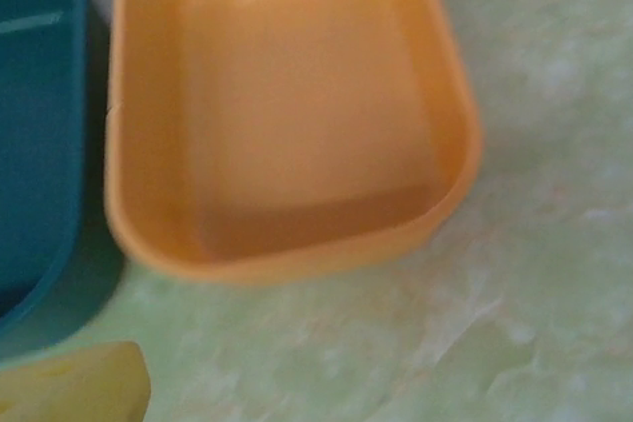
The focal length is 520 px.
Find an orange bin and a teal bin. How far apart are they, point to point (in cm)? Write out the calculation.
Orange bin: at (294, 136), depth ≈ 30.0 cm
Teal bin: at (12, 94), depth ≈ 32.0 cm
Difference across the image ≈ 18.2 cm
Depth difference = 32.0 - 30.0 = 2.0 cm
Total distance = sqrt(difference across the image^2 + depth difference^2) = sqrt(18.2^2 + 2.0^2) = 18.3 cm
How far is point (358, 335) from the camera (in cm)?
25.3
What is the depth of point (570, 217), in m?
0.277
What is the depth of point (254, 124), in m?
0.305
